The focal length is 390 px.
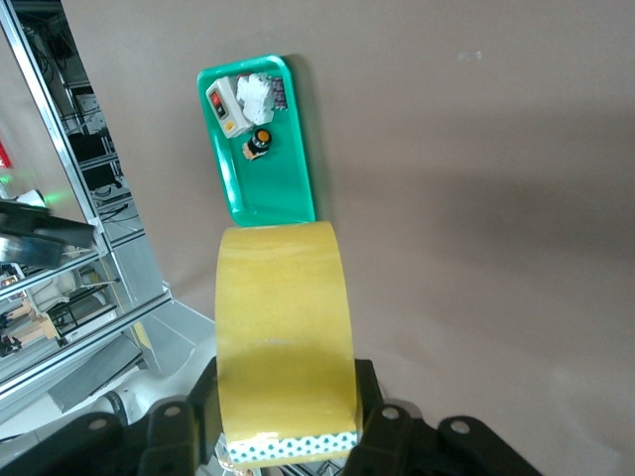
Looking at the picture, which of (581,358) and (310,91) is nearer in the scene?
(581,358)

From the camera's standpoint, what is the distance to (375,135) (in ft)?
1.925

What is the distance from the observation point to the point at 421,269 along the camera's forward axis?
0.636 meters

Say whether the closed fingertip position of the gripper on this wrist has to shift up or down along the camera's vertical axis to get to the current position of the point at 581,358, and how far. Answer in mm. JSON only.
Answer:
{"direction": "down", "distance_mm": 103}

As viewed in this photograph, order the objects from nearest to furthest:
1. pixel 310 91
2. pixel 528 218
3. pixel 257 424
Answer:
pixel 257 424 → pixel 528 218 → pixel 310 91

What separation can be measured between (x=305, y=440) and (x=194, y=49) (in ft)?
2.722

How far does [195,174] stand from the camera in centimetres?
97.7

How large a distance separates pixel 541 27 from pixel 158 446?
19.45 inches

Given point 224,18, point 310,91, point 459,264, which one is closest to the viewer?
point 459,264

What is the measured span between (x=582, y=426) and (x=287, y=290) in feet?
2.085

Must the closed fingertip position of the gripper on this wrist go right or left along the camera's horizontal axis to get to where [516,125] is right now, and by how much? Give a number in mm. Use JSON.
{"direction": "right", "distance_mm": 245}

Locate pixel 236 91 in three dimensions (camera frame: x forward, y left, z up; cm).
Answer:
(69.7, 15.2, 27.0)

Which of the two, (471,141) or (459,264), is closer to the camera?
(471,141)

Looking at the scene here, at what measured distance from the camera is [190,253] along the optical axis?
47.07 inches

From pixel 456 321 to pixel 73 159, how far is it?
72.07 inches

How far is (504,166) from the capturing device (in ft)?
1.584

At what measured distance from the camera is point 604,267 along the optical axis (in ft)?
1.493

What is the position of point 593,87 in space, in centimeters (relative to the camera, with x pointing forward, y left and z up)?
(39.3, -28.3, 15.7)

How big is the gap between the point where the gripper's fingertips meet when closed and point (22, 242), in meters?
0.348

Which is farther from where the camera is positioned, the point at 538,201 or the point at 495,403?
the point at 495,403

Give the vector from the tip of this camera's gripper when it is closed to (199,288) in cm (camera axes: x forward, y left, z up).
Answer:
(109.9, 38.5, -10.0)

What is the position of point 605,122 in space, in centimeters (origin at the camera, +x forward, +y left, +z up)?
(39.8, -29.9, 12.3)

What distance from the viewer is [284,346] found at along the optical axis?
135 mm

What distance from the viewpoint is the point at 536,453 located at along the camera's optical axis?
63.8cm

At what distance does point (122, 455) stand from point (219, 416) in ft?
0.134

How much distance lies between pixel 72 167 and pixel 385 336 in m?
1.685

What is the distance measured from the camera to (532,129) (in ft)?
1.461
